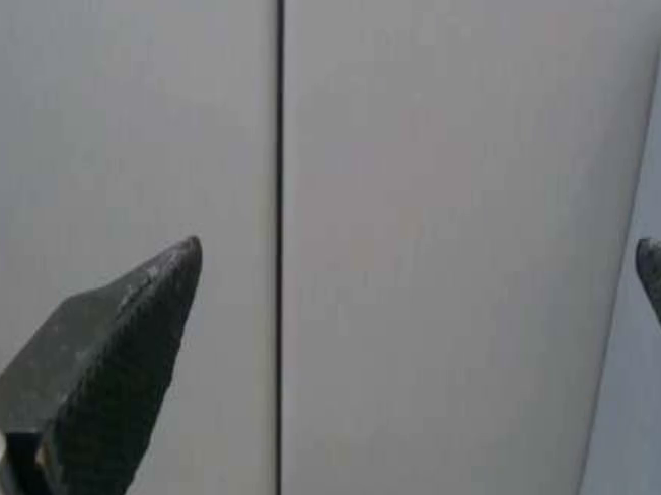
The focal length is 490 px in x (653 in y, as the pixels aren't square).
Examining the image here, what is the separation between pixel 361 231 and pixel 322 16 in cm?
18.4

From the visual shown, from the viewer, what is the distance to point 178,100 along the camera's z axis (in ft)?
1.817

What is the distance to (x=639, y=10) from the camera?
47.9cm

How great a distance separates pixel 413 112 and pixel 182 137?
10.12 inches

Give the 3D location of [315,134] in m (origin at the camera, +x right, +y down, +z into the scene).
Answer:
(-0.015, -0.095, 0.551)

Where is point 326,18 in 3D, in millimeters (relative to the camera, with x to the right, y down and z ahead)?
(-3, -179, 513)

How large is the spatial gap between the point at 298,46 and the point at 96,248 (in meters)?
0.309

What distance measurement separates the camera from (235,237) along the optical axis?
59.7 cm

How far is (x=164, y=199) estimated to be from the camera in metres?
0.590

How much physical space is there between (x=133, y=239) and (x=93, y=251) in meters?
0.052

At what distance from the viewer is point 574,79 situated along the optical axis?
50.6cm

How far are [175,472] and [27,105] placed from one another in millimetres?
401

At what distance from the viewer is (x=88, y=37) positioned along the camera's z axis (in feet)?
1.780

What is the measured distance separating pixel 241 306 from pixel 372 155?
0.714ft

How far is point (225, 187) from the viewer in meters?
0.580

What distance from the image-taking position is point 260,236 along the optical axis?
59.5cm

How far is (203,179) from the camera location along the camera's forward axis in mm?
579

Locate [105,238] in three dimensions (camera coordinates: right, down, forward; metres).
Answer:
(-0.266, -0.008, 0.612)
